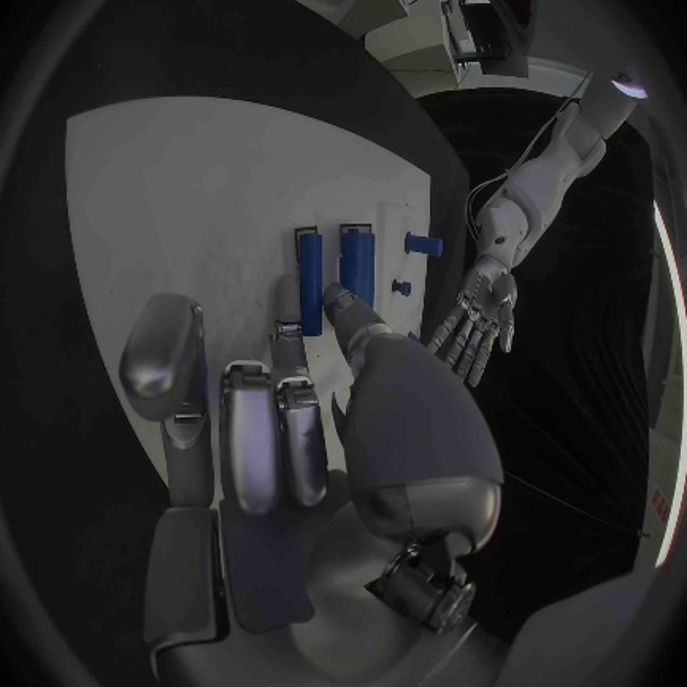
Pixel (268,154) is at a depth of 115 millimeters.
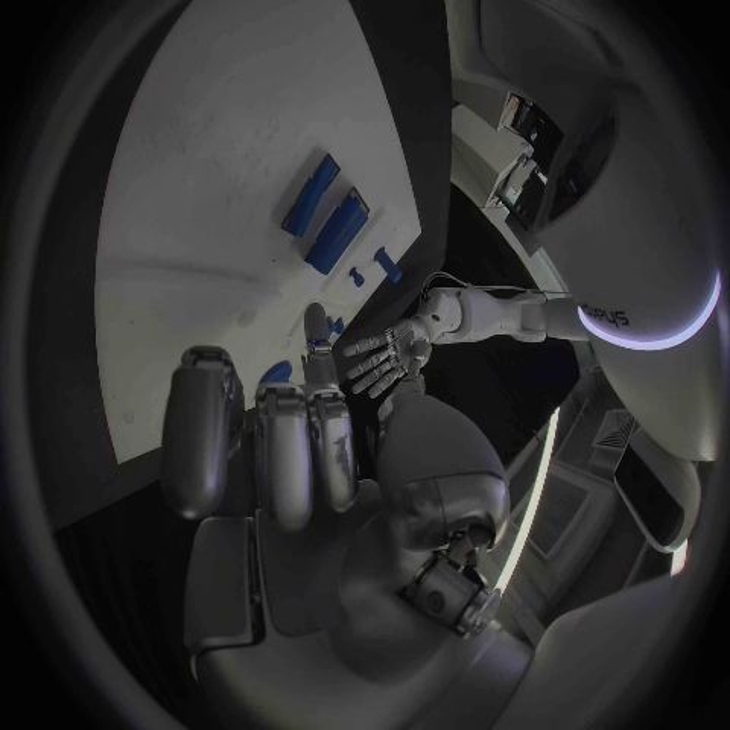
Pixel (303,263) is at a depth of 208 millimeters.
